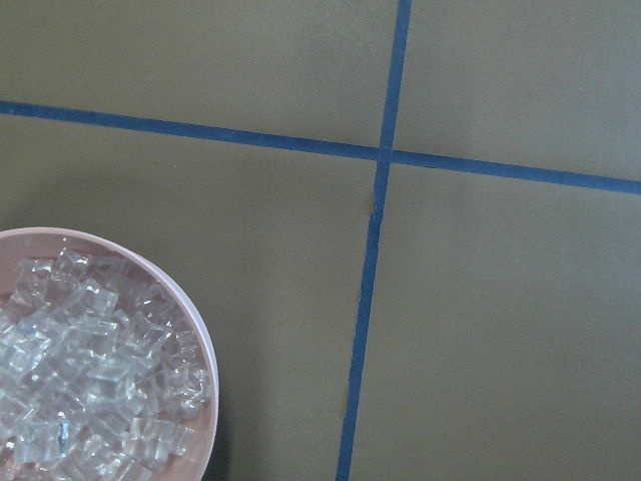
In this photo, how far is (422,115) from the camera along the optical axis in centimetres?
36.0

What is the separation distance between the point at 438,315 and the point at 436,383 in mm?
54

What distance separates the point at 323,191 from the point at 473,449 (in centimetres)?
23.4

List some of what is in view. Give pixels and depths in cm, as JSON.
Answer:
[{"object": "ice", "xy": [91, 372], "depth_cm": 30.0}]

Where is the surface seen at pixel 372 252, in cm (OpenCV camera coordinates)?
(3.9, 1.0, 36.1)

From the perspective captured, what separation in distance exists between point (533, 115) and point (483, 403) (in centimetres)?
22.8

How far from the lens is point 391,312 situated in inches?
14.25

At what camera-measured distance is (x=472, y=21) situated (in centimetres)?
35.9

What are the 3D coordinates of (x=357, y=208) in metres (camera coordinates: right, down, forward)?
(0.027, -0.023, 0.360)

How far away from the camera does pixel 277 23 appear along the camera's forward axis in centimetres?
35.8

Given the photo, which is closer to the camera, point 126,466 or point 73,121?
point 126,466

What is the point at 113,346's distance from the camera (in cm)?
30.3

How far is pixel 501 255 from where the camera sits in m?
0.36

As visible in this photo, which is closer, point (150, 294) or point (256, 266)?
point (150, 294)

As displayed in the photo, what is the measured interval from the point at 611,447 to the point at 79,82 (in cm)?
50.5

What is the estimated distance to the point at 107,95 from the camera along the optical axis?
35.8cm

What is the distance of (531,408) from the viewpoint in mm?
364
